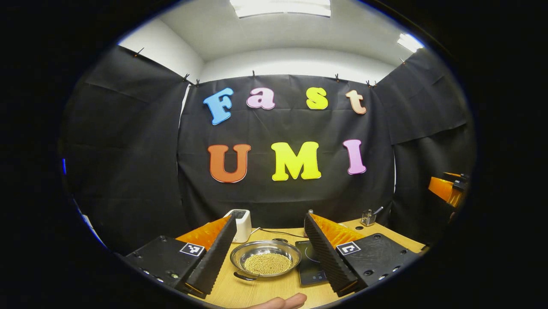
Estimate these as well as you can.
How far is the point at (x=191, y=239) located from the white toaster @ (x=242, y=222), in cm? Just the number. 55.9
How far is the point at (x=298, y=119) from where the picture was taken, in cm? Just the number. 96.4
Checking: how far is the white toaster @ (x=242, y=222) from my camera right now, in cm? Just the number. 55.8
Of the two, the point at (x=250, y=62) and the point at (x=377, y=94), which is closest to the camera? point at (x=377, y=94)
